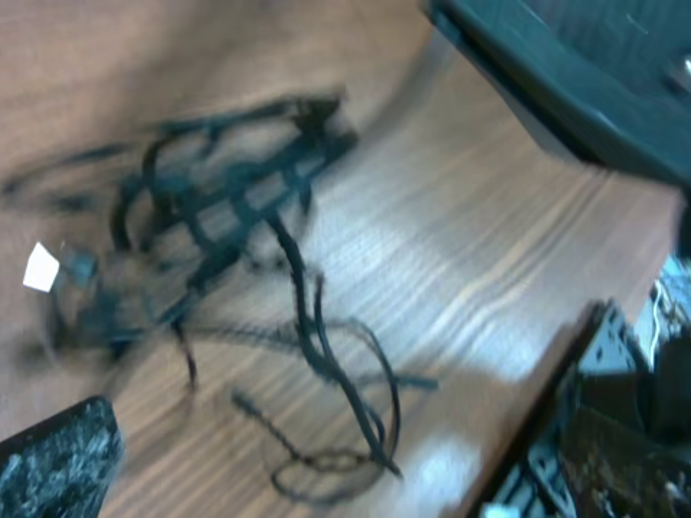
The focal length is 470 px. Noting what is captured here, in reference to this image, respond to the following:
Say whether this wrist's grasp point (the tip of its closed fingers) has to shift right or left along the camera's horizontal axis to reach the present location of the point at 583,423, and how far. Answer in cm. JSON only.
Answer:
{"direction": "right", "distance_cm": 4.7}

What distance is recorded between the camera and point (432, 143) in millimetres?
458

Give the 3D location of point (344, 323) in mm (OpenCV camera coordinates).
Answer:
(0, 48, 348)

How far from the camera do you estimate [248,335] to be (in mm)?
307

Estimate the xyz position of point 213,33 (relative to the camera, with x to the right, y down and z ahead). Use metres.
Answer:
(-0.102, -0.175, 0.361)

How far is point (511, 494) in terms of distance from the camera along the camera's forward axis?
1.201 ft

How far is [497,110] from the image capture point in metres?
0.533

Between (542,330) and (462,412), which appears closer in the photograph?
(462,412)

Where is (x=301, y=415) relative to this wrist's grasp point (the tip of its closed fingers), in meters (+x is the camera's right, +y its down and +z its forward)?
(-0.028, 0.070, 0.215)

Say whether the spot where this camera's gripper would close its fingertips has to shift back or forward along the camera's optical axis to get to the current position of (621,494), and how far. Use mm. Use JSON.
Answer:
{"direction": "back", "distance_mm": 18}

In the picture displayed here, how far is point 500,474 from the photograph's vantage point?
0.384 m

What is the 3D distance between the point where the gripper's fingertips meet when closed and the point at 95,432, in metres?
0.047

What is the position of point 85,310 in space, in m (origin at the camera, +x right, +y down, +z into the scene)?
(-0.146, 0.029, 0.262)

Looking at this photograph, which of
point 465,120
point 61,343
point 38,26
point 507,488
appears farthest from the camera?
point 465,120

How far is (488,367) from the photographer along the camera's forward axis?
41.1 cm

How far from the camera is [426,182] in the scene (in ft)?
1.436

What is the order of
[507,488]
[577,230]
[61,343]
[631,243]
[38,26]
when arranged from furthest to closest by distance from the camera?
1. [631,243]
2. [577,230]
3. [507,488]
4. [38,26]
5. [61,343]

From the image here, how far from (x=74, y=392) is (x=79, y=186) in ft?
0.393

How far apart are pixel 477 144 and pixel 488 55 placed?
0.408 meters

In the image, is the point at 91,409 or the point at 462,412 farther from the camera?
the point at 462,412

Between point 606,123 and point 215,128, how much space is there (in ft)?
0.938

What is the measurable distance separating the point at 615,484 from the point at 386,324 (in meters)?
0.290

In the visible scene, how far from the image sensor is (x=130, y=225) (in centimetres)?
28.8

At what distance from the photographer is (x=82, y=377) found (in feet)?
0.828

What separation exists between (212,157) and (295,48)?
140 mm

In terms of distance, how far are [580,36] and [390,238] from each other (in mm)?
295

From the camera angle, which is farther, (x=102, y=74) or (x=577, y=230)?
(x=577, y=230)
